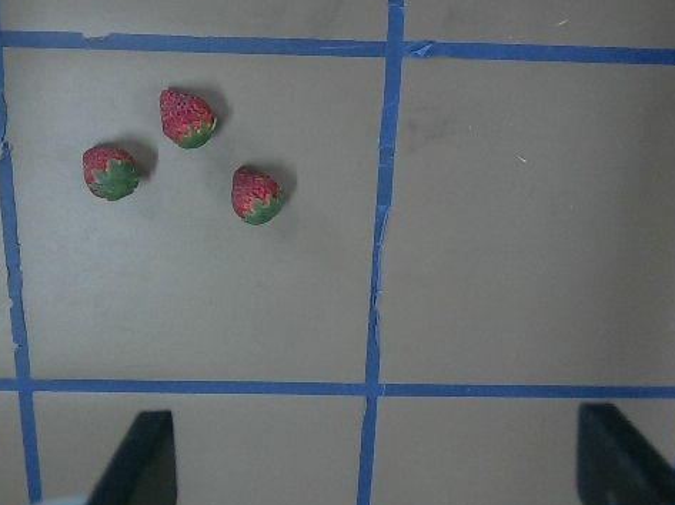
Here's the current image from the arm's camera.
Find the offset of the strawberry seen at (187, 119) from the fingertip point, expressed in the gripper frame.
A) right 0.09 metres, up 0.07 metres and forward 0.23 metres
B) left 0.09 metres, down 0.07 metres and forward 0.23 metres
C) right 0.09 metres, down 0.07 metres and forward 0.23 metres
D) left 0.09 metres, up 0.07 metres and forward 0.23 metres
D
